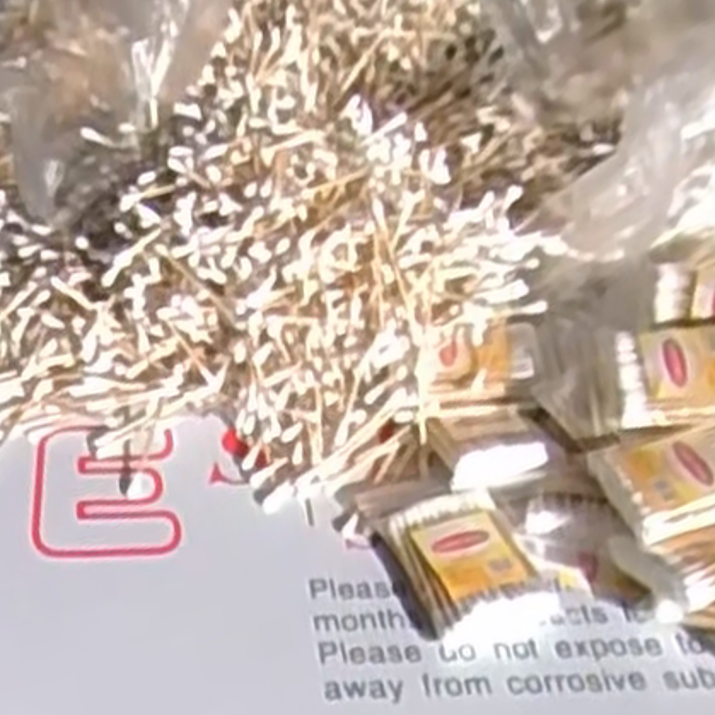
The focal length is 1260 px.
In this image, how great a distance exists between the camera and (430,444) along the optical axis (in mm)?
632

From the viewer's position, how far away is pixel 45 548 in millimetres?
574

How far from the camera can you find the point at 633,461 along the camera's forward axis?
58.0cm

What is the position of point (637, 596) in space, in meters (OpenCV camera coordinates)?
(0.127, 0.110, 0.584)

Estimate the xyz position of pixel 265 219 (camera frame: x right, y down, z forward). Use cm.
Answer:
(-4.5, -6.7, 62.2)

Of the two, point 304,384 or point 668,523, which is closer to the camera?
point 668,523

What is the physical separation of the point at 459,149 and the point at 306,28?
142mm

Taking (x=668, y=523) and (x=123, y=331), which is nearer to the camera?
(x=668, y=523)

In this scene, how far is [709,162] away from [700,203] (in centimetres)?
2.3

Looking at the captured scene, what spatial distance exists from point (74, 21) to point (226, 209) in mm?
339

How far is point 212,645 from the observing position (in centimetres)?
53.9

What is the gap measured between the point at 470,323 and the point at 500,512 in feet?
0.324

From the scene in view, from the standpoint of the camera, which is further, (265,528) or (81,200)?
(81,200)

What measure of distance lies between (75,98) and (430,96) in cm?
22.9

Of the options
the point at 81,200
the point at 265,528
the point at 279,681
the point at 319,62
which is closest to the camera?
the point at 279,681

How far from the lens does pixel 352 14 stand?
87.7 centimetres

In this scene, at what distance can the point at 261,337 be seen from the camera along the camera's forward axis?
62.8 cm

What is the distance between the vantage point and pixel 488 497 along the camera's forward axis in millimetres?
603

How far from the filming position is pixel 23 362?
66.0 cm

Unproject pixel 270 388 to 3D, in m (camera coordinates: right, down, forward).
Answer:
(-0.044, 0.016, 0.631)

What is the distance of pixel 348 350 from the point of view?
63.2 centimetres

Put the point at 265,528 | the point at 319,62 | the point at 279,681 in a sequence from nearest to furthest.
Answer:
1. the point at 279,681
2. the point at 265,528
3. the point at 319,62

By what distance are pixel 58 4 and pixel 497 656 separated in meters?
0.563
